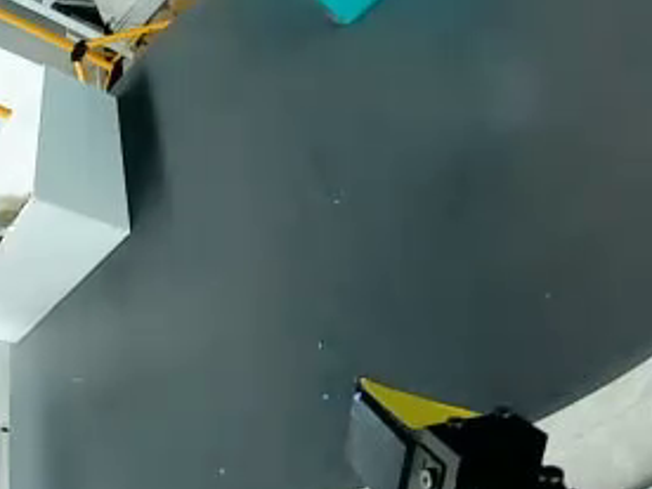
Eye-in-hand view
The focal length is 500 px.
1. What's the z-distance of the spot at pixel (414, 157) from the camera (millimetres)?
383 mm.
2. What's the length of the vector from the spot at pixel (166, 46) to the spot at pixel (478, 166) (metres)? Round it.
0.54 m.
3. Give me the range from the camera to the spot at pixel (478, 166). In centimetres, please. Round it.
35 cm.
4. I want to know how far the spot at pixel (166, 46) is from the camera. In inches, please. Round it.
27 in.
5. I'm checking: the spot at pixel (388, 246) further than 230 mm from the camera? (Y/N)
Y.
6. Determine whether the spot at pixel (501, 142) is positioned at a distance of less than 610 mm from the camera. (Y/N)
Y.
